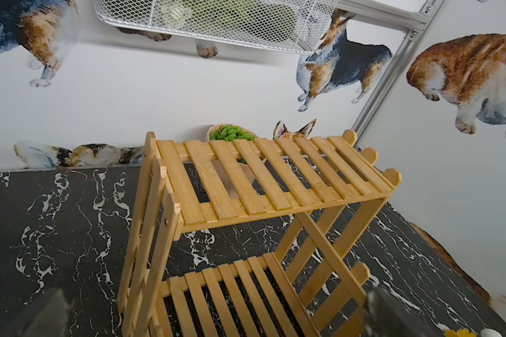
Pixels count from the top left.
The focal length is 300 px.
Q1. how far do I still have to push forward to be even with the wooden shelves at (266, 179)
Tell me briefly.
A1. About 7.5 in, forward only.

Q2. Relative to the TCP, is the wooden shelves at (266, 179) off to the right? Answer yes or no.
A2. Yes.

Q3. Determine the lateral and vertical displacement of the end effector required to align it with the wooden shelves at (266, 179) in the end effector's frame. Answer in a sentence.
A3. It's 2.0 in to the right and 3.5 in down in the gripper's frame.

